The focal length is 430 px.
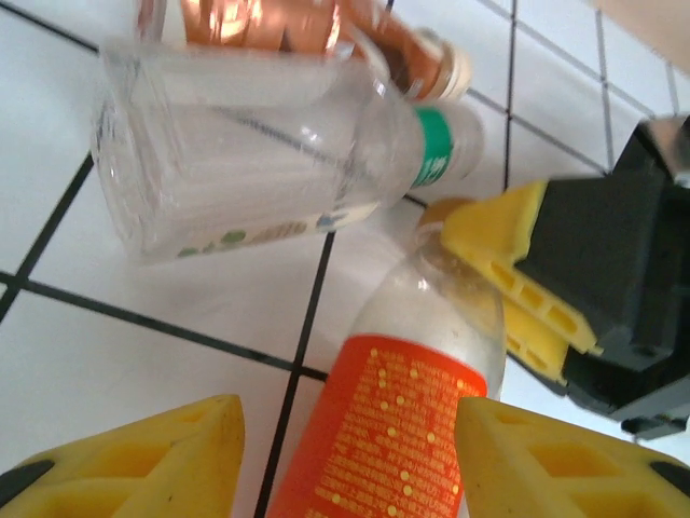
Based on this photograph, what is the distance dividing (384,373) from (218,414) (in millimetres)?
65

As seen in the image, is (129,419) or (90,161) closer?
(129,419)

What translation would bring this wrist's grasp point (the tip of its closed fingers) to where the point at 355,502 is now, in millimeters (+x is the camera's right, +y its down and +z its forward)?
(2, 33, 25)

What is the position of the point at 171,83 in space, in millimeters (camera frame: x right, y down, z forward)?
(-47, -49, 118)

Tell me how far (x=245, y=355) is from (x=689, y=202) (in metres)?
0.163

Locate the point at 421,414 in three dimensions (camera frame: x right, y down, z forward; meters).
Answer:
(0.023, 0.046, 0.127)

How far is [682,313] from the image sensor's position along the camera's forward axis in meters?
0.132

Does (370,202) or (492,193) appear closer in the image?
(370,202)

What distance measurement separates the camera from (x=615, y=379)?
0.160m

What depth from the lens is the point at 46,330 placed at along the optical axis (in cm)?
13.7

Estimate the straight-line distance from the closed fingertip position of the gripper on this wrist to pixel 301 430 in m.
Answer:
0.076

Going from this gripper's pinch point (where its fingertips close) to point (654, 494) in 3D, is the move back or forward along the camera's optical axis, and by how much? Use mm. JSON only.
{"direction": "back", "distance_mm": 37}

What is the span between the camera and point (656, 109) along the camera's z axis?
380mm

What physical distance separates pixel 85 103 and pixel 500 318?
0.600 feet

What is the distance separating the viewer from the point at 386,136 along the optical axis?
0.157m

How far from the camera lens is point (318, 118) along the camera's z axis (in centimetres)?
14.0

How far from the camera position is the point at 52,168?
15.4 cm

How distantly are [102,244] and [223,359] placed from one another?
60 millimetres

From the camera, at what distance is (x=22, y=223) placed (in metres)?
0.144

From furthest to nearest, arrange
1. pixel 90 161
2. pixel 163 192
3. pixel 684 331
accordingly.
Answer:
pixel 90 161 > pixel 684 331 > pixel 163 192

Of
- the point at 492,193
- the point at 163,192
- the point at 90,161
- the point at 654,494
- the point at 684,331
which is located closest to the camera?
the point at 654,494

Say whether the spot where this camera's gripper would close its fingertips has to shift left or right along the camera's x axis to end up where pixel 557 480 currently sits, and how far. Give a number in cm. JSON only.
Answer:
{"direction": "right", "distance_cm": 2.9}

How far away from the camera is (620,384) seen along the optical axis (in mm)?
158

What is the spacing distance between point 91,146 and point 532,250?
0.164 meters

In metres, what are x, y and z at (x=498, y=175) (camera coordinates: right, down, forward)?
(0.094, -0.052, 0.258)

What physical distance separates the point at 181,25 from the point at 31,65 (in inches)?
2.85
